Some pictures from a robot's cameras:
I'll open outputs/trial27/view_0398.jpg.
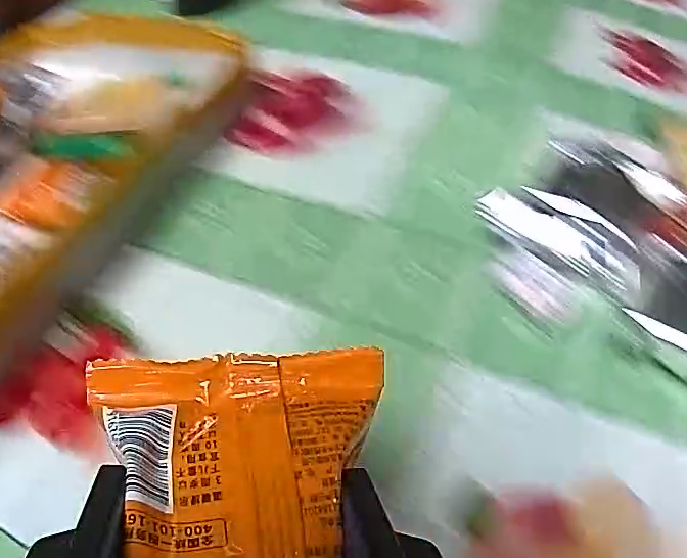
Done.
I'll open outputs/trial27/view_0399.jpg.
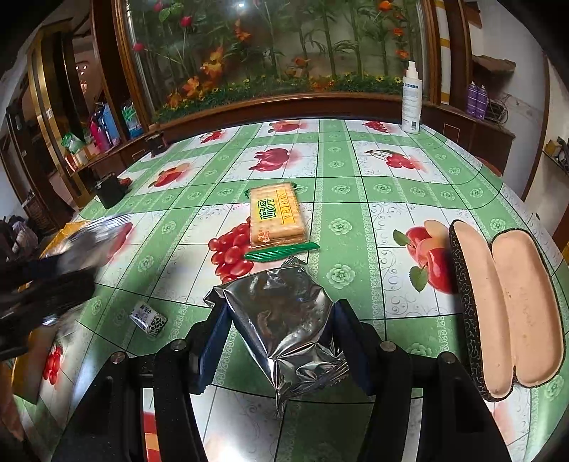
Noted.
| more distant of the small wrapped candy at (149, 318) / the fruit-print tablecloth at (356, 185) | the fruit-print tablecloth |
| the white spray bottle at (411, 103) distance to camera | 33.5 cm |
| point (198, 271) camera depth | 19.3 cm |
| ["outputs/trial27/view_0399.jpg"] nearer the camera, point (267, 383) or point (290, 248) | point (267, 383) |
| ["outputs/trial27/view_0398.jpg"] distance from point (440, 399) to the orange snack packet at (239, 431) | 12.4 cm |
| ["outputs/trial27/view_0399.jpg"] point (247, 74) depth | 94.5 cm |
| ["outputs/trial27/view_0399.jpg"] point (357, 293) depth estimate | 15.5 cm |
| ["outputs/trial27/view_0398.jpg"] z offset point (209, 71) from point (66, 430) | 13.7 cm |
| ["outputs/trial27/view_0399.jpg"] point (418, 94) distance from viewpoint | 31.2 cm |
